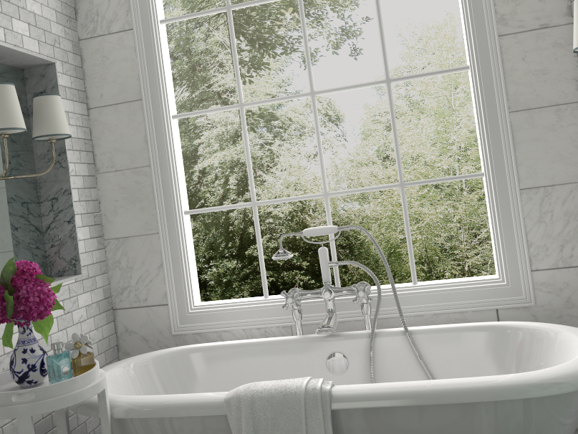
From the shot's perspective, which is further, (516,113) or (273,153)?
(273,153)

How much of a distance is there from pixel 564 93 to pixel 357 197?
5.33 m

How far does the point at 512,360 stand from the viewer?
2734 mm

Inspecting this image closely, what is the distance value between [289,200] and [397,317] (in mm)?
794

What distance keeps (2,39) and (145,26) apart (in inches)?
32.2

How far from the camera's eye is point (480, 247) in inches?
315

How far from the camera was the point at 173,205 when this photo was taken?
11.1 ft

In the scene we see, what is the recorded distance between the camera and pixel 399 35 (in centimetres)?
804

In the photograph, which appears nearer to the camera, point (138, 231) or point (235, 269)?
point (138, 231)

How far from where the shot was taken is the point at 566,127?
2973mm

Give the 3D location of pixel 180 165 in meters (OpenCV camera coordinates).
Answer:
(-0.59, -0.28, 3.42)

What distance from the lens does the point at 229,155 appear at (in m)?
8.58

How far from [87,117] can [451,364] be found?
225cm

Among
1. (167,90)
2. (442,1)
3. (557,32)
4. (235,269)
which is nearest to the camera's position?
(557,32)

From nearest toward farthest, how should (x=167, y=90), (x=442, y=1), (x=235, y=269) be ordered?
1. (x=167, y=90)
2. (x=442, y=1)
3. (x=235, y=269)

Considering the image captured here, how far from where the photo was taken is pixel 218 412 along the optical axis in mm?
2204

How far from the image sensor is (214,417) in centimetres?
227

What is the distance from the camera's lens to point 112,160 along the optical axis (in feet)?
11.2

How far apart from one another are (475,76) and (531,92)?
27 cm

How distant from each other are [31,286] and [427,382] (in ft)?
4.55

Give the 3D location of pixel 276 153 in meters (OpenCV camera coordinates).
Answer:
(-0.16, -0.85, 8.45)

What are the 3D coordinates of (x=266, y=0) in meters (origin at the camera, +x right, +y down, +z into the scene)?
(-0.12, -1.12, 3.24)

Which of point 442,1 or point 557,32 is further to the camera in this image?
point 442,1
